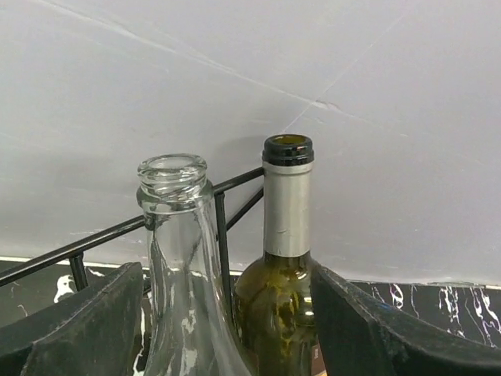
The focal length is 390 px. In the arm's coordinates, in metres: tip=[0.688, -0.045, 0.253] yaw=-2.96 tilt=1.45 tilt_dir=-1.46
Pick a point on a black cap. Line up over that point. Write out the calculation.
Black cap: at (285, 150)
Spot straight below the gripper: (183, 303)
Offset right in the image ≈ 0.037 m
Offset up in the image ≈ 0.082 m
Image right, in the arm's axes = (cos(yaw), sin(yaw)) = (cos(-2.96), sin(-2.96)) = (-0.984, -0.181)
Image up, in the arm's axes = (-sin(yaw), cos(yaw)) = (0.181, -0.984)
Move = offset right × image right + offset up × image up = 0.037 × (-0.984, -0.181) + 0.082 × (0.181, -0.984) = (-0.022, -0.087) m
New position = tip + move = (0.688, -0.045) + (-0.022, -0.087) = (0.666, -0.132) m
Distance to move = √((-0.022)² + (-0.087)²) = 0.090 m
Lined up to begin with (within 0.02 m)? 0.090 ≥ 0.02, so no
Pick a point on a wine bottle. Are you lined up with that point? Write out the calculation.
Wine bottle: at (274, 310)
Spot straight below the gripper: (183, 303)
Offset right in the image ≈ 0.074 m
Offset up in the image ≈ 0.020 m
Image right, in the arm's axes = (cos(yaw), sin(yaw)) = (cos(-2.96), sin(-2.96)) = (-0.984, -0.181)
Image up, in the arm's axes = (-sin(yaw), cos(yaw)) = (0.181, -0.984)
Move = offset right × image right + offset up × image up = 0.074 × (-0.984, -0.181) + 0.020 × (0.181, -0.984) = (-0.069, -0.033) m
New position = tip + move = (0.688, -0.045) + (-0.069, -0.033) = (0.619, -0.078) m
Distance to move = √((-0.069)² + (-0.033)²) = 0.076 m
Lined up (within 0.02 m)? 0.076 ≥ 0.02, so no
